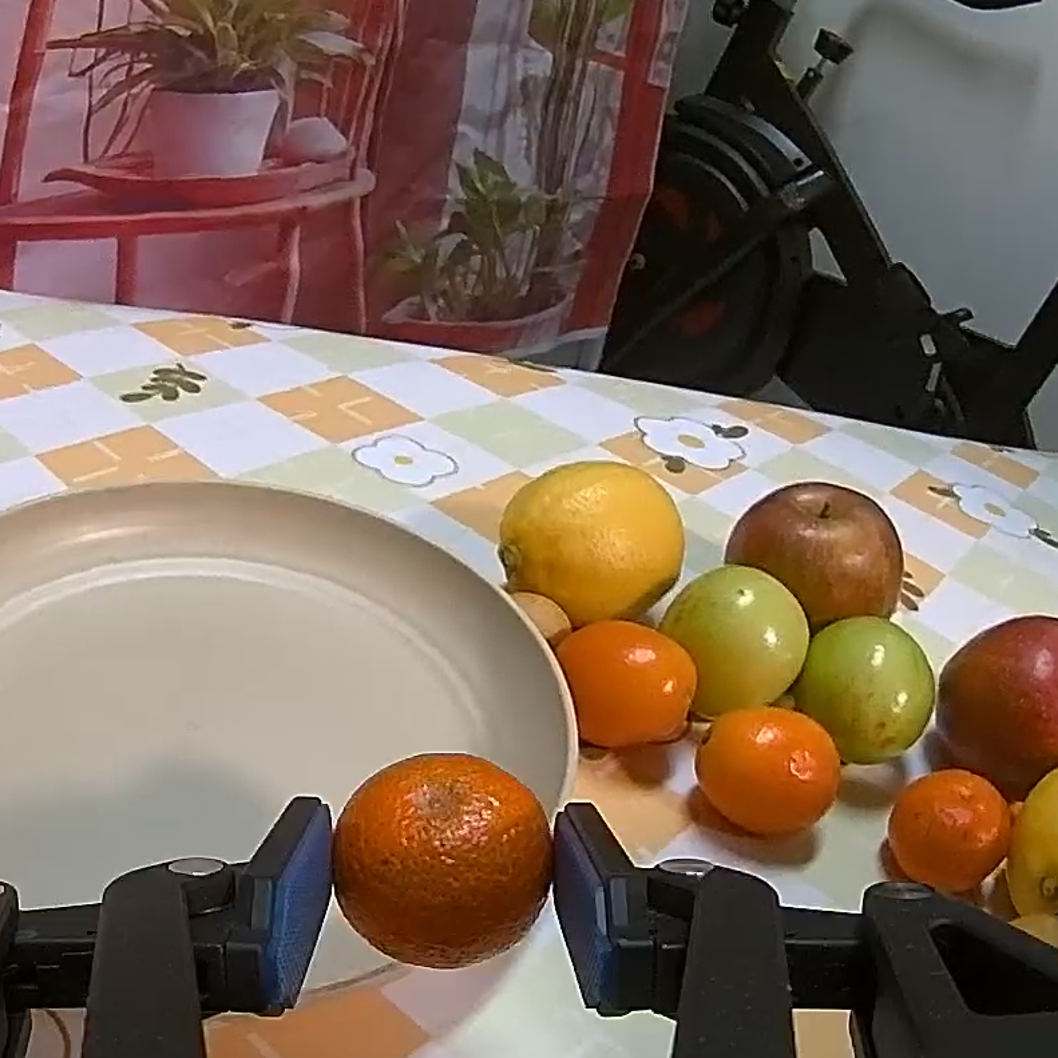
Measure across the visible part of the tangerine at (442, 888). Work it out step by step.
True size ≈ 3.5 cm
Edges: (442, 753), (442, 969)
Size in the image = 969 − 753 = 216 px
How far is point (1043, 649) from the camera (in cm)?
27.0
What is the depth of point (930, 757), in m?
0.304
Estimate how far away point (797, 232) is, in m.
1.279
